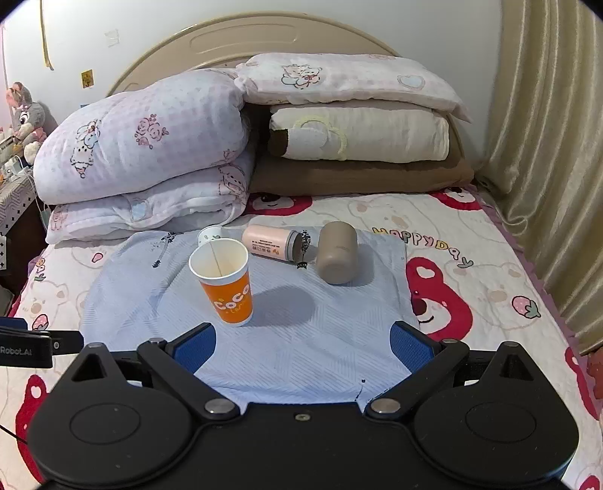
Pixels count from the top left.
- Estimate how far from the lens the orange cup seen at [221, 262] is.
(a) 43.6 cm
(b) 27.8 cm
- a
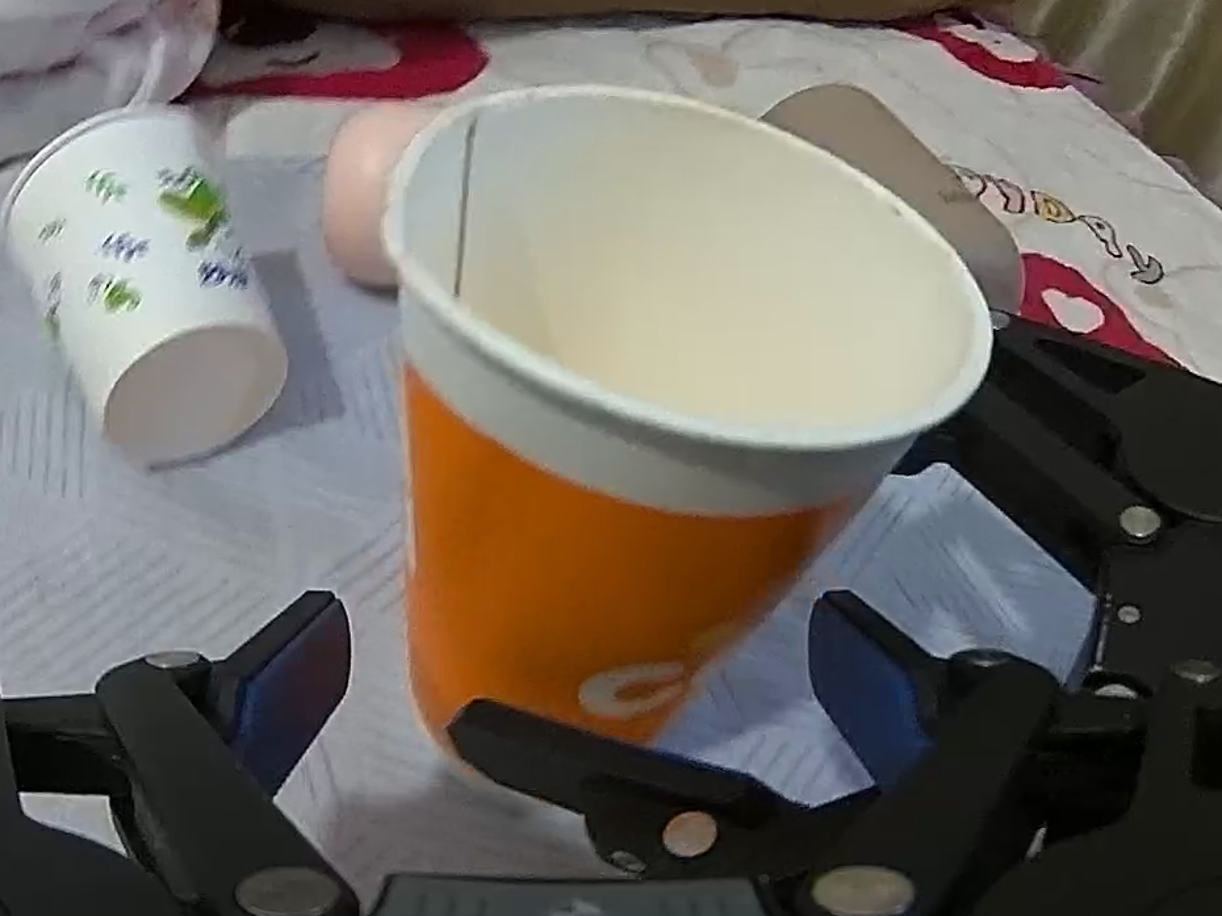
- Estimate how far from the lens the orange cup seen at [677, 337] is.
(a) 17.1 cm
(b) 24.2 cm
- a
